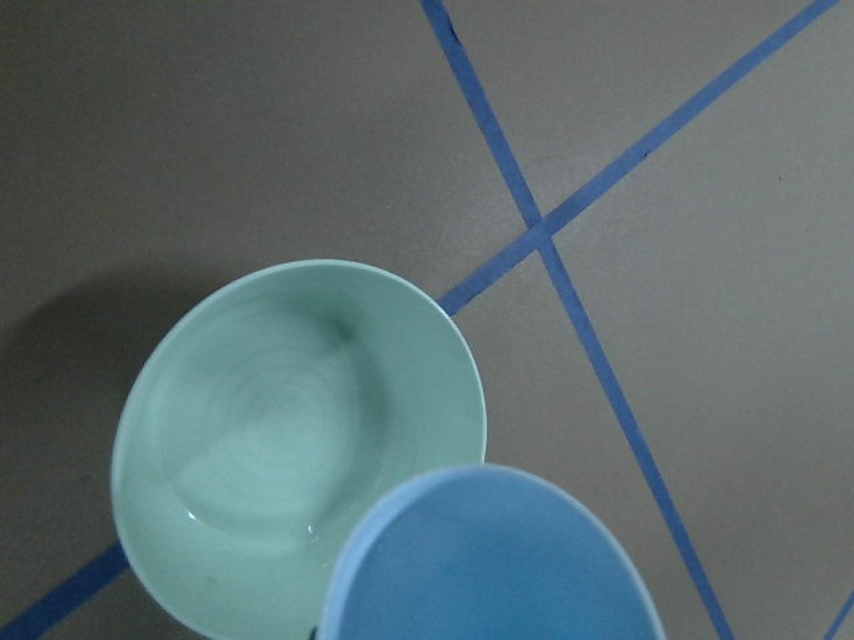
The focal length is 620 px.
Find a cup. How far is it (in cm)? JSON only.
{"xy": [318, 383], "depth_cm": 23.1}
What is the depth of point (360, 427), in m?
0.240
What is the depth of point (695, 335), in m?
0.345
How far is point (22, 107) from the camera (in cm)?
18.5
